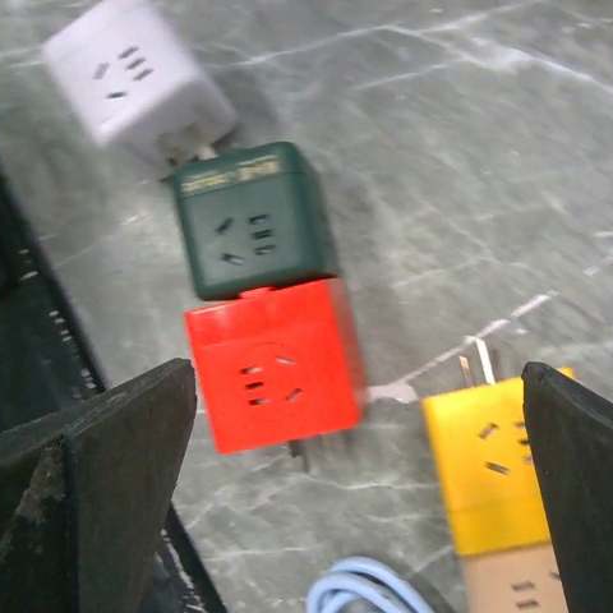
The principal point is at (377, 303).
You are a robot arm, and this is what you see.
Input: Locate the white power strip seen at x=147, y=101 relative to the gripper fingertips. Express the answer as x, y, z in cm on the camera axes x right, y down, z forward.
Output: (-9.3, -10.5, 8.6)
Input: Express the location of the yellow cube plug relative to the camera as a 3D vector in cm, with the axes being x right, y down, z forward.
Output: (3.6, 4.3, 20.9)
